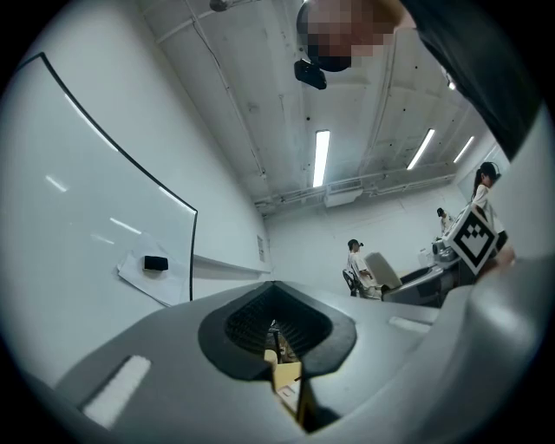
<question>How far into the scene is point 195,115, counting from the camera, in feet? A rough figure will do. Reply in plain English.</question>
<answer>Point 195,115 sits 4 ft from the camera.</answer>
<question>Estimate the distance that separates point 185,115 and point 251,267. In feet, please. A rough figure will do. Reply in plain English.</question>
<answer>A string stretched from point 185,115 to point 251,267 would measure 7 ft.</answer>
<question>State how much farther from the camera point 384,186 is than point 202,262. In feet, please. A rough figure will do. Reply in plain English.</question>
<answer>Point 384,186 is farther from the camera than point 202,262 by 7 ft.</answer>
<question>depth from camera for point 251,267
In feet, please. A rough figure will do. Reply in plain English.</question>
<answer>Point 251,267 has a depth from the camera of 6 ft.</answer>
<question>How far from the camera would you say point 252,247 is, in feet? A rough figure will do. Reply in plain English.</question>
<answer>Point 252,247 has a depth from the camera of 7 ft.</answer>
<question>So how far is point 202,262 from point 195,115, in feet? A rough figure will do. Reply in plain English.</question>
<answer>Point 202,262 and point 195,115 sit about 6 ft from each other.</answer>
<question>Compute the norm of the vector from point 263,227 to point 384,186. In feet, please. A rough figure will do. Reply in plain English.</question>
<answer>The actual distance between point 263,227 and point 384,186 is close to 13 ft.</answer>
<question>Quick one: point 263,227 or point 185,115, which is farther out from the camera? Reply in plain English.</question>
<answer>In terms of distance to the camera, between point 185,115 and point 263,227 the larger belongs to point 263,227.</answer>
